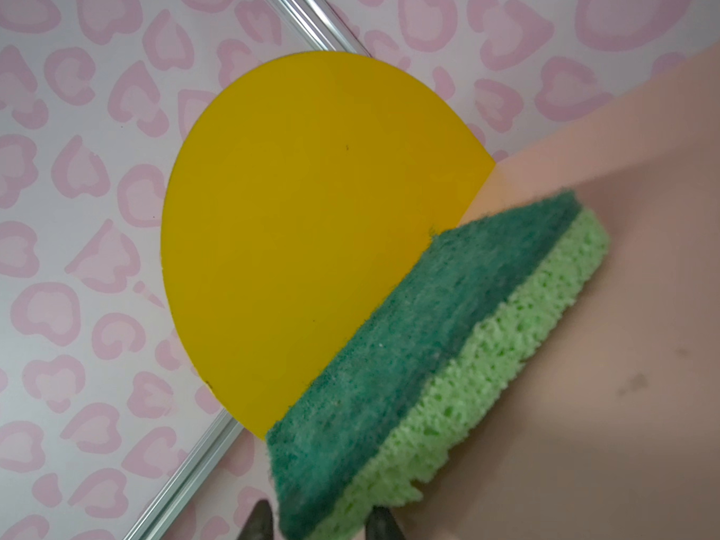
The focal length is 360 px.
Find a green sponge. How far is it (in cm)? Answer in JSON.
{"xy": [399, 398], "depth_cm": 9.5}
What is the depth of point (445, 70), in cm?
40.7
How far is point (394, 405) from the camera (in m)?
0.095
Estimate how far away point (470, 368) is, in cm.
9.6
